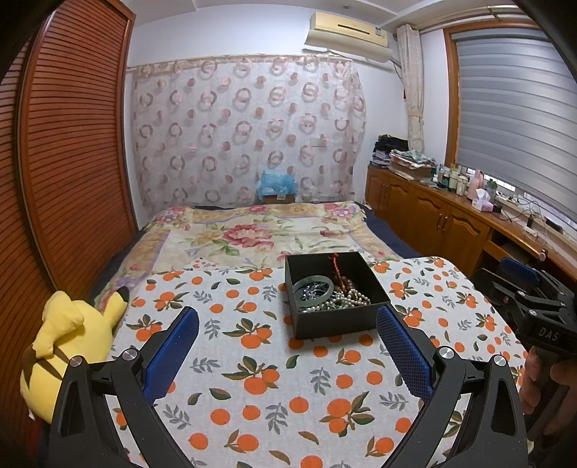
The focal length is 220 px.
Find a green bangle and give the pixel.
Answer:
[312,289]

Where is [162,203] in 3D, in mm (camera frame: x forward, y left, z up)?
(1969, 1281, 419)

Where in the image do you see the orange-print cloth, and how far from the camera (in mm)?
(273, 381), 224 mm

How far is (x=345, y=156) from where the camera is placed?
2070mm

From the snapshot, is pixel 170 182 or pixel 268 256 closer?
pixel 268 256

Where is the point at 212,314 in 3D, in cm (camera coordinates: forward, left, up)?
(31.2, 11.5, -10.6)

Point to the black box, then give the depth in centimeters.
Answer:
[333, 322], 26.7 centimeters

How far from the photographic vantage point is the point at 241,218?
4.405ft

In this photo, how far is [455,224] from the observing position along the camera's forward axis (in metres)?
1.169

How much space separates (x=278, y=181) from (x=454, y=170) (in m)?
1.661

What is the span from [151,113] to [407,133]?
8.608ft

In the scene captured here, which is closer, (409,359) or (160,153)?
(409,359)

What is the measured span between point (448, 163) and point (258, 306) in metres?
2.104

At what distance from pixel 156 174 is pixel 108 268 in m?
1.447

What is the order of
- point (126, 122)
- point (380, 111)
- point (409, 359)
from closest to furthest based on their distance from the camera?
point (409, 359) → point (126, 122) → point (380, 111)

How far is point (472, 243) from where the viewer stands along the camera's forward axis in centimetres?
103.0

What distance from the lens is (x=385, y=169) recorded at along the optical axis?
197.1cm

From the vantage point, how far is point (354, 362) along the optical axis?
0.811 ft

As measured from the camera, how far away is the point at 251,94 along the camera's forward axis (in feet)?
5.485

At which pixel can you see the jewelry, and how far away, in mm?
(330, 293), 324 mm

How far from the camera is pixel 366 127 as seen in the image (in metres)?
1.979
